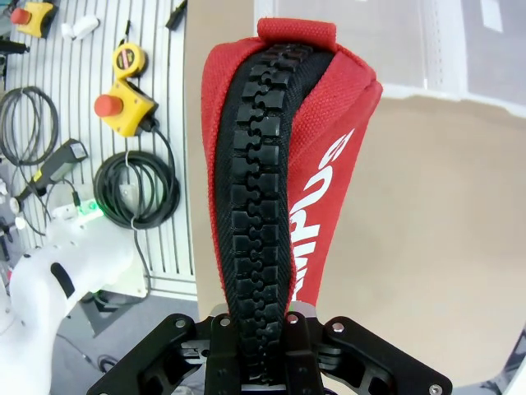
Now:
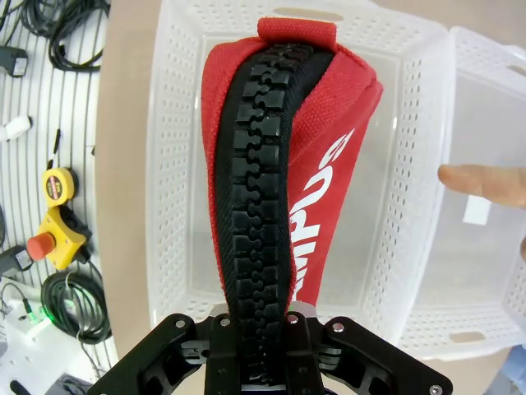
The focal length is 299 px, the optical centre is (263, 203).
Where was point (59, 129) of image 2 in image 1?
[129, 20]
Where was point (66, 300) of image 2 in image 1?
[121, 186]
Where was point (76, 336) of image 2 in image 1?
[130, 223]
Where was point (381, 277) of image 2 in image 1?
[435, 44]
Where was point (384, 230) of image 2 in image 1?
[426, 17]
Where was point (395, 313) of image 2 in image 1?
[455, 50]
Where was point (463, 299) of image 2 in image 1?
[507, 95]
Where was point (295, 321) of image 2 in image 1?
on the gripper
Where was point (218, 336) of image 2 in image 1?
on the gripper
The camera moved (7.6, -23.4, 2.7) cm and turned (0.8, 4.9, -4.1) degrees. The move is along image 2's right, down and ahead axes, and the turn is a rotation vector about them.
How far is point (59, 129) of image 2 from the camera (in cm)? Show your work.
Same point in image 1: (129, 20)
Lens distortion: too large to triangulate
Depth ~ 40.9 cm
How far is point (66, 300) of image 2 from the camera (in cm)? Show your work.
Same point in image 1: (121, 186)
Lens distortion: too large to triangulate
Depth ~ 47.0 cm
